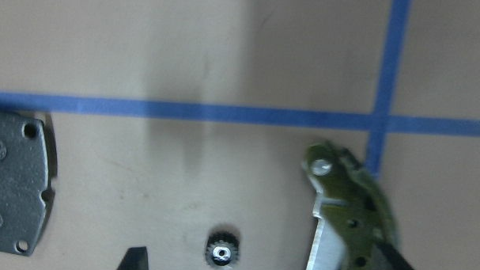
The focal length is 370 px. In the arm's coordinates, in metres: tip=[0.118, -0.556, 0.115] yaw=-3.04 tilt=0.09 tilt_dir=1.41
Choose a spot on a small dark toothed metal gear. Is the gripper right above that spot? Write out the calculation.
Small dark toothed metal gear: pixel (222, 249)
Where the gripper would land: (251, 182)
Error right in the image ≈ -0.020 m
Error up in the image ≈ -0.047 m
Image right, in the arm's axes = (cos(yaw), sin(yaw)) = (cos(-3.04), sin(-3.04)) = (-0.995, -0.101)
Image up, in the arm's axes = (-sin(yaw), cos(yaw)) = (0.101, -0.995)
Move = error right × image right + error up × image up = -0.020 × (-0.995, -0.101) + (-0.047) × (0.101, -0.995) = (0.015, 0.049) m
New position = tip + move = (0.118, -0.556) + (0.015, 0.049) = (0.133, -0.507) m
Distance to move = √(0.015² + 0.049²) = 0.051 m
Lined up (within 0.02 m)? 0.051 ≥ 0.02, so no
